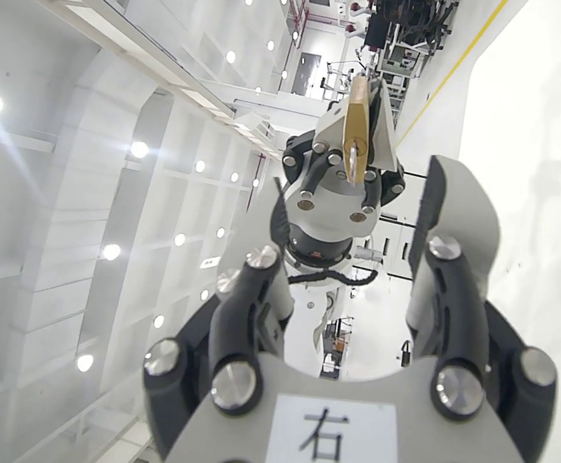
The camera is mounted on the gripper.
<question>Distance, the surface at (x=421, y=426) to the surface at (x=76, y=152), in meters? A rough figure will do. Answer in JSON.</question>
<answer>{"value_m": 4.91}</answer>
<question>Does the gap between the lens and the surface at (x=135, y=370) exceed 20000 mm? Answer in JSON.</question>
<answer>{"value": false}</answer>
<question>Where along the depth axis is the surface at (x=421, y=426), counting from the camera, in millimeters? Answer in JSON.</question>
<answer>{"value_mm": 66}</answer>
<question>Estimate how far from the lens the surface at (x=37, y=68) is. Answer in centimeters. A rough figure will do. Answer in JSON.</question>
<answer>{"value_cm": 363}</answer>
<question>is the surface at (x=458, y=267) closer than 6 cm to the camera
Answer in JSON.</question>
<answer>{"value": false}</answer>
